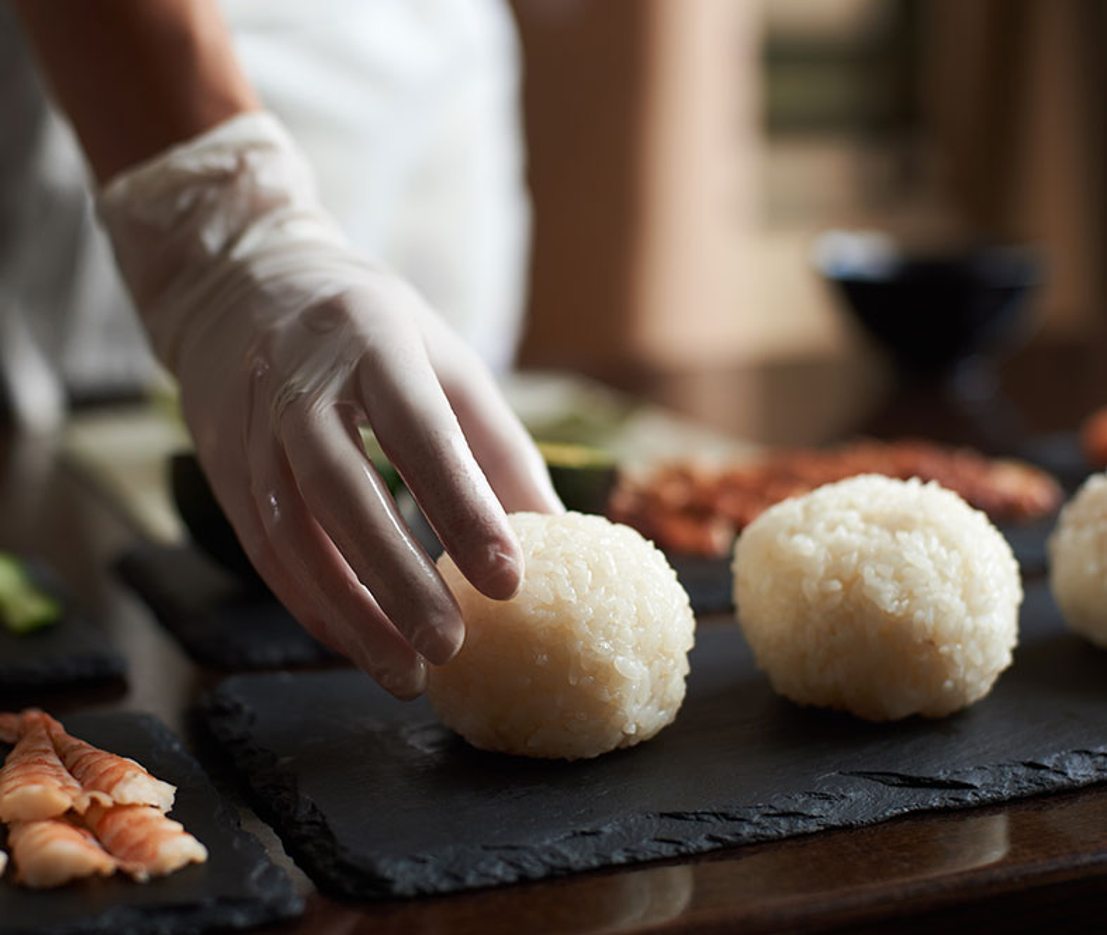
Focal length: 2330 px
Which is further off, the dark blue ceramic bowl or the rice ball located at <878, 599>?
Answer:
dark blue ceramic bowl
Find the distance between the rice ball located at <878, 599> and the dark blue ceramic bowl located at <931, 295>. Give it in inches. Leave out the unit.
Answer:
25.0
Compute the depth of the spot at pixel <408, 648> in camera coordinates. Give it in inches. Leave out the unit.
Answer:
28.4
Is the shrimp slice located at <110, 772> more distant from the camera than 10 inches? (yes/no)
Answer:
Yes
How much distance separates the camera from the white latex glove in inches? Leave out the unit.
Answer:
29.5
